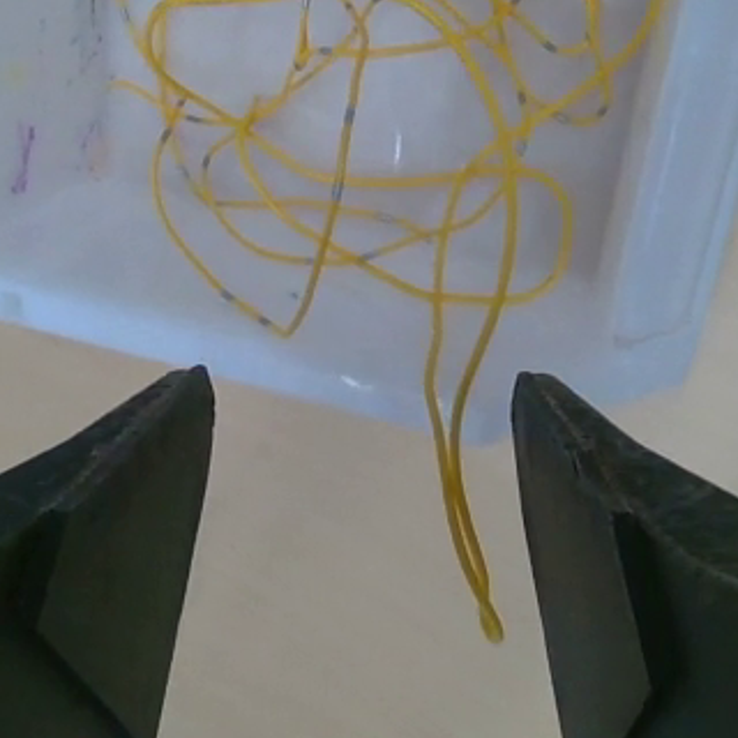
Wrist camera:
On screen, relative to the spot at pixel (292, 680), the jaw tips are higher.
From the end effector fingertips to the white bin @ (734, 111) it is 9.6cm.
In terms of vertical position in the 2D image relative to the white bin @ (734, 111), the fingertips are further down.
